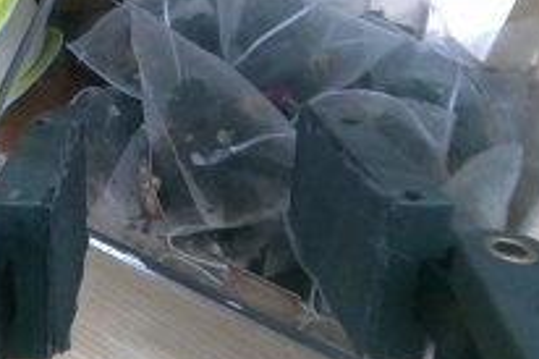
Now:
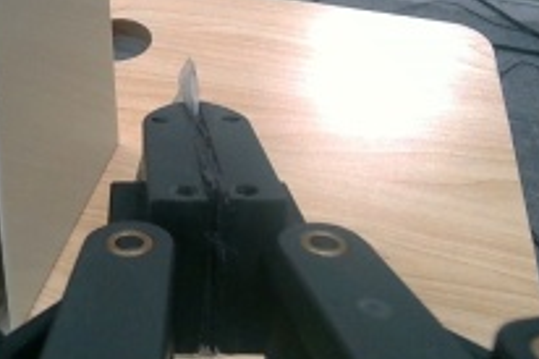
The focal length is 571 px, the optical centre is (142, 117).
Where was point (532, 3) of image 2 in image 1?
out of view
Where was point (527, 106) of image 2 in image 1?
out of view
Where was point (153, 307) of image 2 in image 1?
on the gripper
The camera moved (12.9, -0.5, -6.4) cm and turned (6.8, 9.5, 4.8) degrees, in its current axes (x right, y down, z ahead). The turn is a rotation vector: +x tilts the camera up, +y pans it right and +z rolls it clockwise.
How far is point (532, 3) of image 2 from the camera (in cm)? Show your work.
Match in image 1: out of view, so can't triangulate
Estimated depth ~ 153.3 cm
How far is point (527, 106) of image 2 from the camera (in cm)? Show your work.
Match in image 1: out of view, so can't triangulate
Estimated depth ~ 125.8 cm
